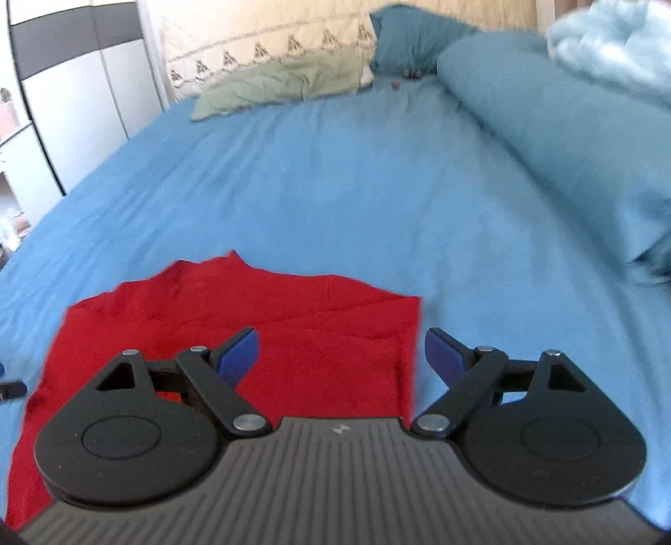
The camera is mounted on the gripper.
(1) How far away from the viewer does the shirt seen at <167, 310> sit?
A. 17.9 cm
B. 29.7 cm
Solution: B. 29.7 cm
(2) How far away from the viewer does point <405, 346> sit?
A. 34.1 cm
B. 23.4 cm
C. 49.7 cm
Solution: B. 23.4 cm
(3) How far away from the viewer does point <266, 203> sit?
A. 73.9 cm
B. 44.4 cm
Solution: B. 44.4 cm
(4) How far away from the viewer does point <585, 350> sit?
A. 33.8 cm
B. 20.2 cm
Solution: B. 20.2 cm
